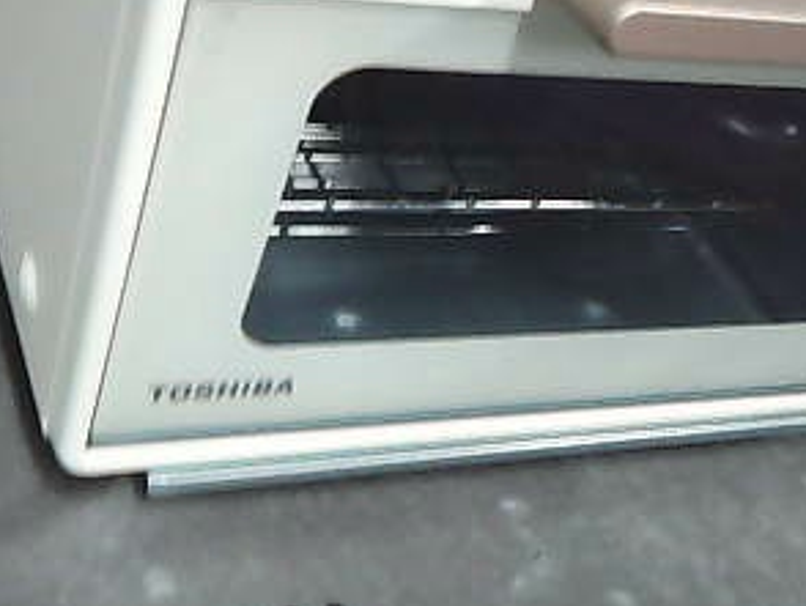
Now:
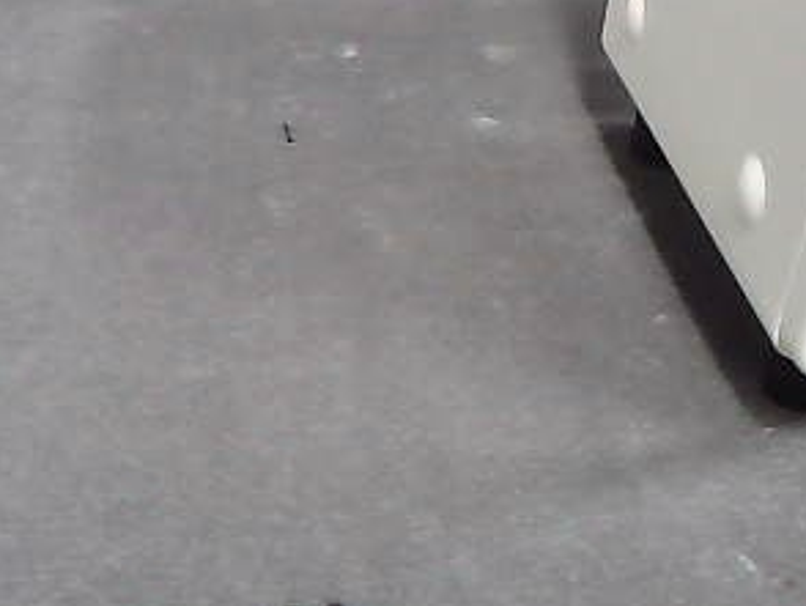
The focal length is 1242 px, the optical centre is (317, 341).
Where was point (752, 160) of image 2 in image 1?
[29, 260]
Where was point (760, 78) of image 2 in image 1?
[35, 178]
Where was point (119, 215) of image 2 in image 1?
out of view
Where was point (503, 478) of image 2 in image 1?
out of view
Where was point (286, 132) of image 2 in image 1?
out of view
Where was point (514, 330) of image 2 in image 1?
out of view
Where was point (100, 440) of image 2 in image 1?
out of view
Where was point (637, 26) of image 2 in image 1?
out of view
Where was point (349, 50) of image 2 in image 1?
out of view
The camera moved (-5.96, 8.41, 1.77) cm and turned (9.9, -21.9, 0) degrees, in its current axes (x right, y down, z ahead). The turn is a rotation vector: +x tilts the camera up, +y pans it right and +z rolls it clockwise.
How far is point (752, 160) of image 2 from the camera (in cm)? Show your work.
Same point in image 1: (29, 260)
Lens distortion: small
Corrected for the turn = (29, 260) rotated by (-9.9, 21.9, 0) degrees = (511, 478)
Shift in y = 478 - 160 = 318 px
Pixels from centre = 478 - 341 = 137 px
Depth = (focal length × move down - pixels from centre × move ahead) / shift = (1242 × 8.41 - 137 × 1.77) / 318 = (10445.22 - 242.49) / 318 = 10202.73 / 318 = 32.1 cm
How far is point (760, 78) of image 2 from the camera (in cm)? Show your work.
Same point in image 1: (35, 178)
Lens distortion: small
Corrected for the turn = (35, 178) rotated by (-9.9, 21.9, 0) degrees = (518, 397)
Shift in y = 397 - 78 = 319 px
Pixels from centre = 397 - 341 = 56 px
Depth = (focal length × move down - pixels from centre × move ahead) / shift = (1242 × 8.41 - 56 × 1.77) / 319 = (10445.22 - 99.12) / 319 = 10346.1 / 319 = 32.4 cm
